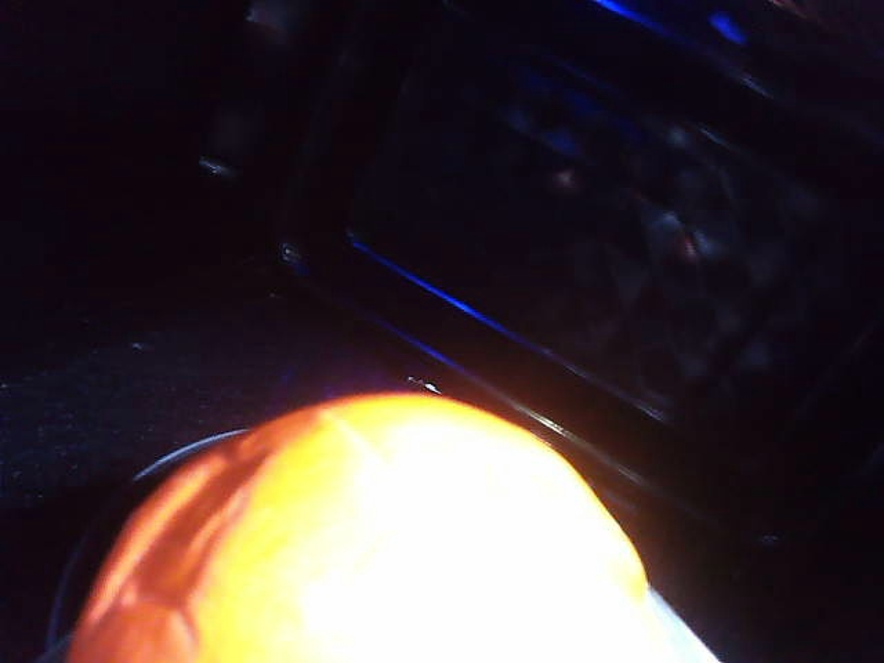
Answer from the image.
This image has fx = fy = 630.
- In 3D, how far are the fingertips from the orange at (373,539)?
- ~1.1 inches
